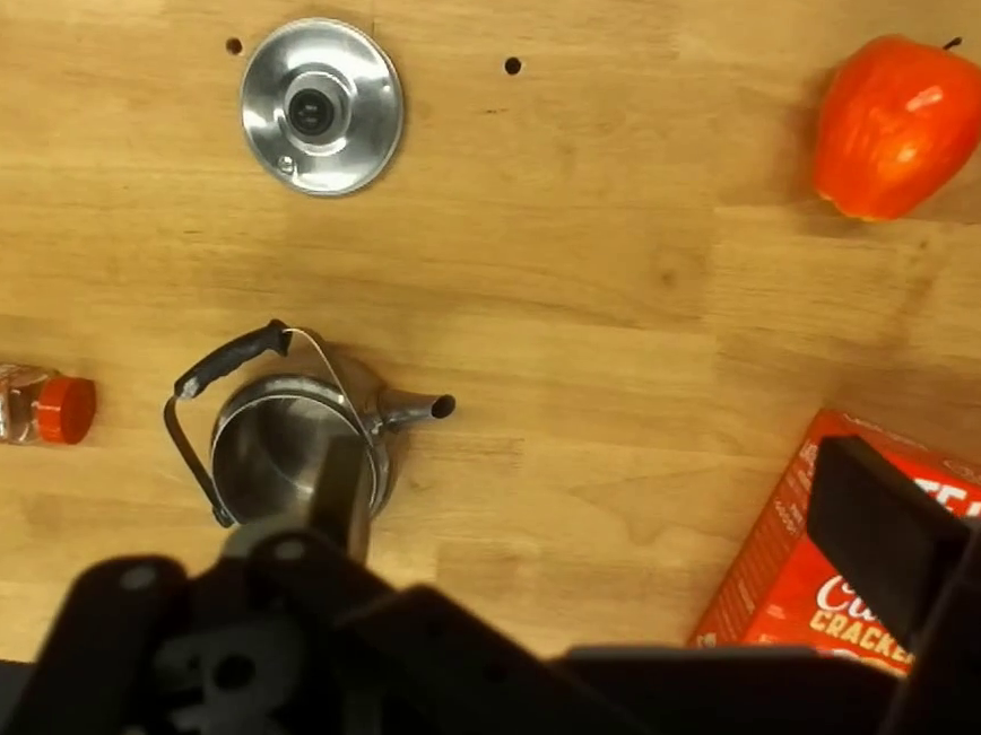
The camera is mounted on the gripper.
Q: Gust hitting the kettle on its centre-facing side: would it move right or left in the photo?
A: Left.
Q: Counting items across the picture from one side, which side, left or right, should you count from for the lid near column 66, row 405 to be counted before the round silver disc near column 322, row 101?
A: Left.
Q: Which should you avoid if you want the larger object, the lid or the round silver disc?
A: The lid.
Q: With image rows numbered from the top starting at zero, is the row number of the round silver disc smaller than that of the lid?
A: Yes.
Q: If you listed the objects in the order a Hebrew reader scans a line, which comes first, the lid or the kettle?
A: The kettle.
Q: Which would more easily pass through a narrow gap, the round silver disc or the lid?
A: The lid.
